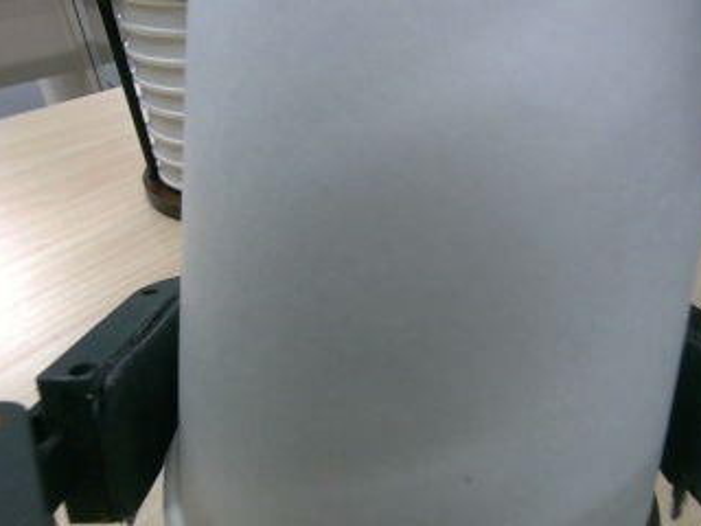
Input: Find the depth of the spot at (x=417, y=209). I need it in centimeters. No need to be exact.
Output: It's roughly 5 centimeters from the lens.
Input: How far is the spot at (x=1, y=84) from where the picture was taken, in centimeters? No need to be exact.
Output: It's about 137 centimeters away.
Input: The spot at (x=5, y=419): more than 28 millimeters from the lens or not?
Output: yes
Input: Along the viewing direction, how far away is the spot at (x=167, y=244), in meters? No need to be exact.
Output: The depth is 0.27 meters.
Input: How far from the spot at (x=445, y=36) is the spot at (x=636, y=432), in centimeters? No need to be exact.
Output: They're about 6 centimeters apart.
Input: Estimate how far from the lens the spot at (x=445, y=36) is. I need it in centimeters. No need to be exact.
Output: It's 5 centimeters away.
